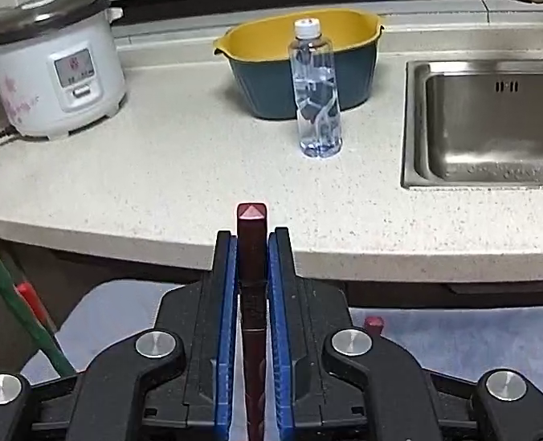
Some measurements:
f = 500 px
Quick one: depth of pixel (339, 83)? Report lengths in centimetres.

71.2 centimetres

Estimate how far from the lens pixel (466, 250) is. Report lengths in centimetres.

47.6 centimetres

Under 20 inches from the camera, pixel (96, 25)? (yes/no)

no

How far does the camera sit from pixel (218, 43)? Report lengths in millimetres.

772 millimetres

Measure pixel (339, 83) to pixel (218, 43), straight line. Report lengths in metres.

0.216 metres

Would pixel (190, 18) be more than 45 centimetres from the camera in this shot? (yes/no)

yes

